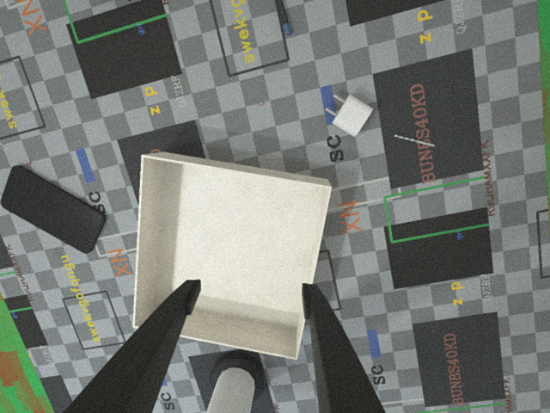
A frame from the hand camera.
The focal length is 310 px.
measured depth of the phone near (52,209) (metres) = 0.48
the plug near (351,114) ↔ the bin near (229,248) distance (metres) = 0.25
depth to the plug near (351,114) (metres) = 0.39
the bin near (229,248) depth value (metres) = 0.47
